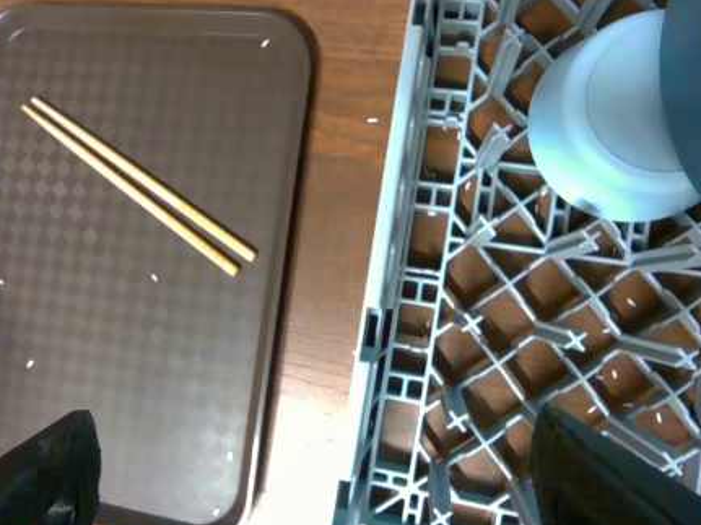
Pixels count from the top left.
If the camera had to face away from the grey rack at (640, 325), which way would it rotate, left or right?
left
To push the dark brown serving tray at (116, 329) off the farther of the photo's left and right edges, which side of it do I poke, right or left?
left
